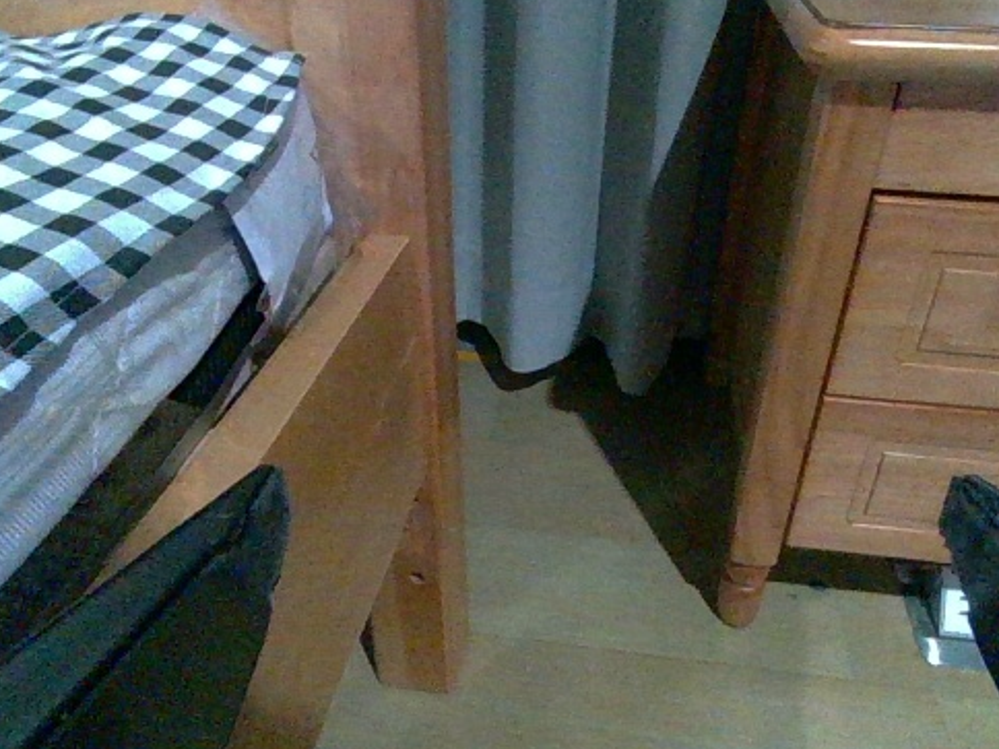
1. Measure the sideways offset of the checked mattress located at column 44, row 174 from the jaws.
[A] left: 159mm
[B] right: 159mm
[A]
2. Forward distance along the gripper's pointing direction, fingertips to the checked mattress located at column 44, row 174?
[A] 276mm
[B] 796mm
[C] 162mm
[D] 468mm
[C]
